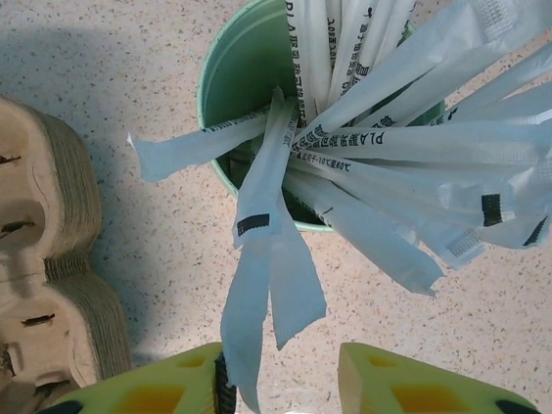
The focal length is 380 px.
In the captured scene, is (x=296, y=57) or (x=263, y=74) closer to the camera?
(x=296, y=57)

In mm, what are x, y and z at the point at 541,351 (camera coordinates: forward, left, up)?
(316, -225, -123)

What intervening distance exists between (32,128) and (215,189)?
13.4cm

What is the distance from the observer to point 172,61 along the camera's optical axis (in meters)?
0.315

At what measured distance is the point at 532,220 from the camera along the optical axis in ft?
0.332

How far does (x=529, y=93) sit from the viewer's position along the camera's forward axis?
115mm

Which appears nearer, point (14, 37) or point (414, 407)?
point (414, 407)

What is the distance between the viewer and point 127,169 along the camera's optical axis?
31.0 centimetres

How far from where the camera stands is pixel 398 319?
0.313m

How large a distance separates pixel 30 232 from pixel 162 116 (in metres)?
0.130

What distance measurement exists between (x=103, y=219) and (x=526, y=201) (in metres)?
0.291

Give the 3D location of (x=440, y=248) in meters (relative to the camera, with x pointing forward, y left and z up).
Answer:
(0.113, -0.049, -0.012)

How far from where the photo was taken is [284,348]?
0.308 meters

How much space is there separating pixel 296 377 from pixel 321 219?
0.198 m

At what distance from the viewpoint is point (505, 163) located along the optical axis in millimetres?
107

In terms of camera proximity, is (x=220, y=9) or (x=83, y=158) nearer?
(x=83, y=158)

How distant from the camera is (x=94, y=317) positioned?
22.4cm
